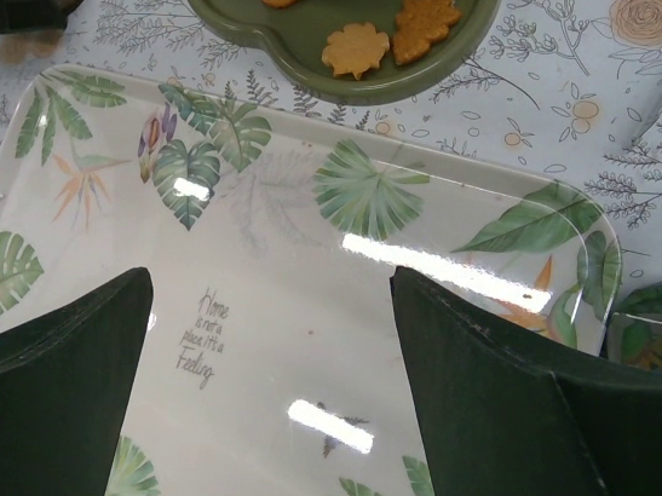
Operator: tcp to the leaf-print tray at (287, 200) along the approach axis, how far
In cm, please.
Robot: 13.4 cm
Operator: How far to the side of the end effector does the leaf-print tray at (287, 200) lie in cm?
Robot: right 0.9 cm
